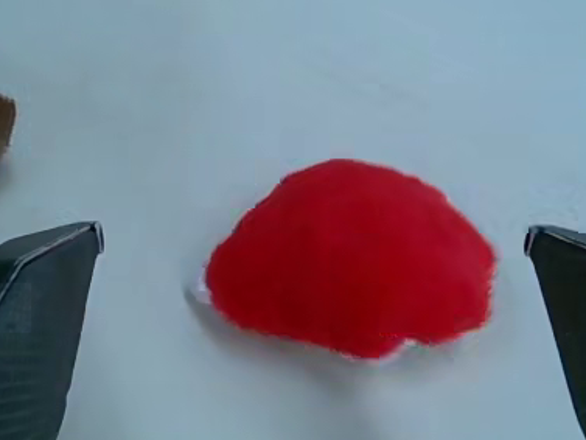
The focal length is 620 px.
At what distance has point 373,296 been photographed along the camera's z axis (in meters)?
0.15

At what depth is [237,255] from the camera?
0.538 ft

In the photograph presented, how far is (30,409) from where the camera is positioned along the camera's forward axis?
70mm

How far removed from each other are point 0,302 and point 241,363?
108 millimetres

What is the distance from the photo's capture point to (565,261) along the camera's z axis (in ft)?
0.30

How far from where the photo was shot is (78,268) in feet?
0.29

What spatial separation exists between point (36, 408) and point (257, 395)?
9.7cm

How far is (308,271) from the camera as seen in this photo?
154 millimetres

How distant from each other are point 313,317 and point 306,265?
0.043 feet

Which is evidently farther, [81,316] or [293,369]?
[293,369]

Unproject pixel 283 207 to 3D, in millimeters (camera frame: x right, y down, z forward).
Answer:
(-3, -3, 165)

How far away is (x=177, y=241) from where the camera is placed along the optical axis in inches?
7.33

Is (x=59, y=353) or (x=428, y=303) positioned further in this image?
(x=428, y=303)

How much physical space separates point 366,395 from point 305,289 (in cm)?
3.5

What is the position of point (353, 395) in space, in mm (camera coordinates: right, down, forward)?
(16, 47, 164)

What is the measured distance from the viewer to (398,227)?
0.16 m

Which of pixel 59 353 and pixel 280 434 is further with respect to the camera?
pixel 280 434

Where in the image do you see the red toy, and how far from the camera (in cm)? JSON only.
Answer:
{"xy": [355, 254], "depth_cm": 15.3}
